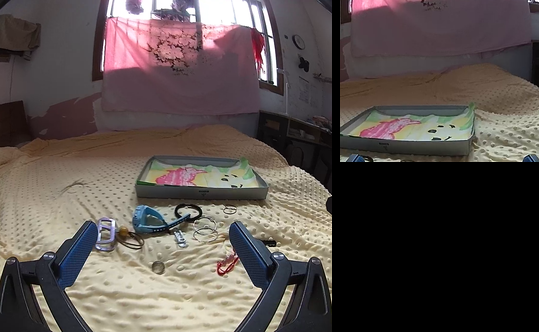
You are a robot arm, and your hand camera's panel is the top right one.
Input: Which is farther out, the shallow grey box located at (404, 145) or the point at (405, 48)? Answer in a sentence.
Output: I think the point at (405, 48).
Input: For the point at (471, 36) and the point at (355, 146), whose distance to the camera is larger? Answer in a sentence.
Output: The point at (471, 36) is farther.
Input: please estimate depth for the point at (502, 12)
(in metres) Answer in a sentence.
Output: That's 1.20 m.
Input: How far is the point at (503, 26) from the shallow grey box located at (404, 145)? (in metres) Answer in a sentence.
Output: They're about 1.13 m apart.
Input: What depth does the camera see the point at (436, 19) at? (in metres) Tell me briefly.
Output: 1.25 m, roughly.
